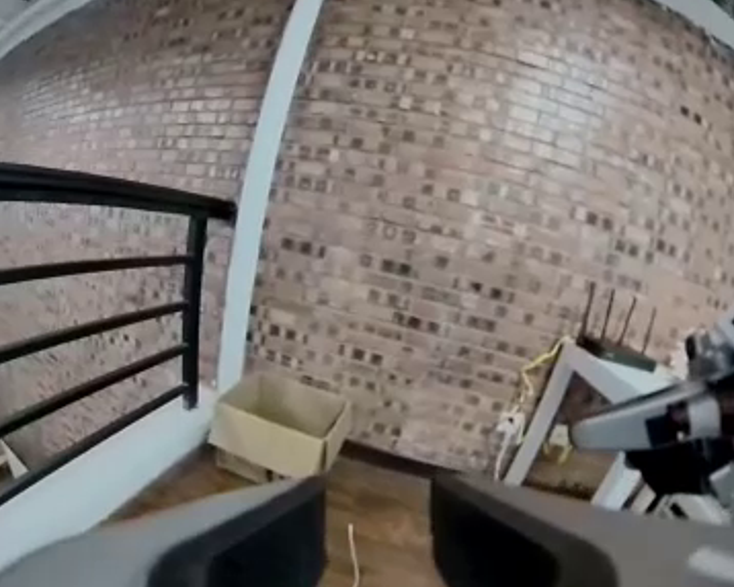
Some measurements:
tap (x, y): Can't see any tap
brick wall pixel: 517,157
